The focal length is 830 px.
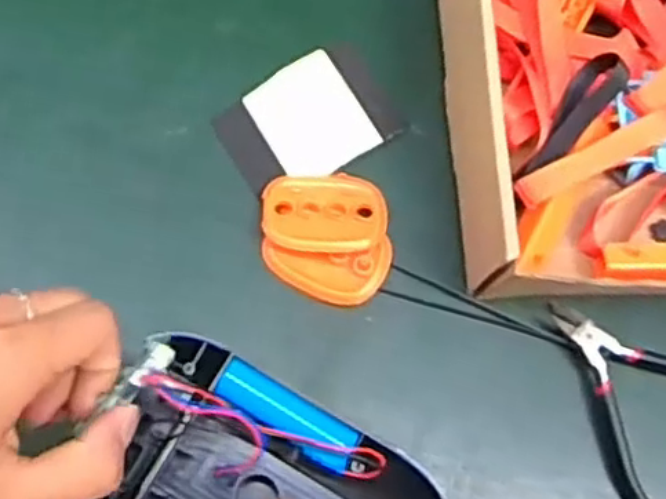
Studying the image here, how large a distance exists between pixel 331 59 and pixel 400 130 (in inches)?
2.17

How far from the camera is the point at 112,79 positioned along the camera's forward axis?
1.477 ft

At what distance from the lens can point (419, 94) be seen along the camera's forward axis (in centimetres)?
46.8

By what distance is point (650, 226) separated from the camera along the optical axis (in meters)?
0.456

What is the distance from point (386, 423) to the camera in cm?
41.7

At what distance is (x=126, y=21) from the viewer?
1.499ft

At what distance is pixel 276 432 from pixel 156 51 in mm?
221

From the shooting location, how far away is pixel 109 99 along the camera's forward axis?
449 millimetres

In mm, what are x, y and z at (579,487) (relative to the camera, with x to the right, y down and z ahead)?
(116, 114, 419)

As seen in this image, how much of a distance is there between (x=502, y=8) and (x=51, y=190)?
0.863ft

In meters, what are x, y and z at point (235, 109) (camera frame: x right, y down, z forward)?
(-0.056, -0.077, 0.452)

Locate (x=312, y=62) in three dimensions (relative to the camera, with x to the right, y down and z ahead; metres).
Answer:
(-0.014, -0.104, 0.462)

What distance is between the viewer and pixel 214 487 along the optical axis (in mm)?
392

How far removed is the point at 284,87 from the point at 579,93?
0.153 metres

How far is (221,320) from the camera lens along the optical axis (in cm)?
42.7

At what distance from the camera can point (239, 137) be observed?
17.68 inches
